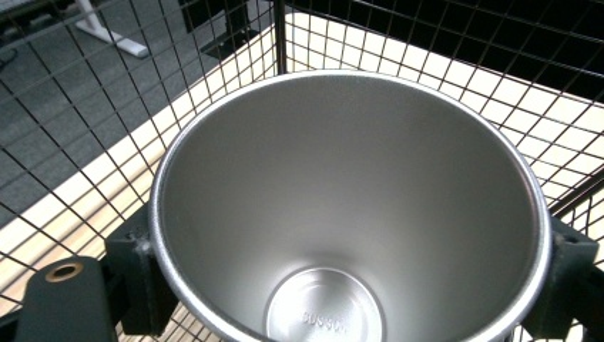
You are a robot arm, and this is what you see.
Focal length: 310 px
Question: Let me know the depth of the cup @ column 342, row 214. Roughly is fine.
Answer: Around 115 millimeters.

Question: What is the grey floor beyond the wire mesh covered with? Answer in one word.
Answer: Carpet

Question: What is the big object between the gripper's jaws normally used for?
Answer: It is normally used for holding drinks.

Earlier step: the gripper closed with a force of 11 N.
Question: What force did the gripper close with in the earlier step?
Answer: The gripper closed with a force of 11 N.

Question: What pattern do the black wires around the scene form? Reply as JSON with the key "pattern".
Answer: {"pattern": "grid"}

